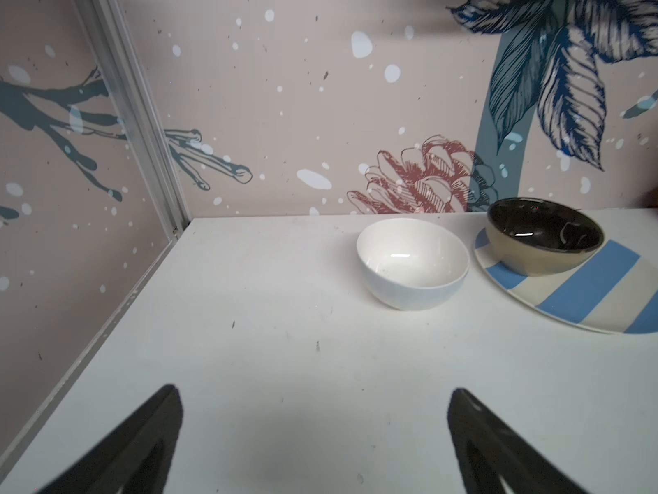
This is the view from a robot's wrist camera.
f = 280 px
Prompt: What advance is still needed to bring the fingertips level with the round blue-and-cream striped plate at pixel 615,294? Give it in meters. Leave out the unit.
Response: 0.193

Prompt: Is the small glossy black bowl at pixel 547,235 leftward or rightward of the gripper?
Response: right

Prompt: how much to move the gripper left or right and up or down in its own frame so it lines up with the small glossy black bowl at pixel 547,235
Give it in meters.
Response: 0.295 to the right, then 0.065 down

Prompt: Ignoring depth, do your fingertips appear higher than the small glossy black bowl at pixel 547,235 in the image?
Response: no

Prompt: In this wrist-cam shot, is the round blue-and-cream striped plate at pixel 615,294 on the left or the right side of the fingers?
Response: right

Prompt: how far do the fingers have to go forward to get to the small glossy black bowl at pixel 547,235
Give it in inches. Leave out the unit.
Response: 10.1

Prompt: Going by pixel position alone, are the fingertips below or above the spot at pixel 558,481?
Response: above

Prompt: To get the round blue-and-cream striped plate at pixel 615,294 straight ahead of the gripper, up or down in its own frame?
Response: down

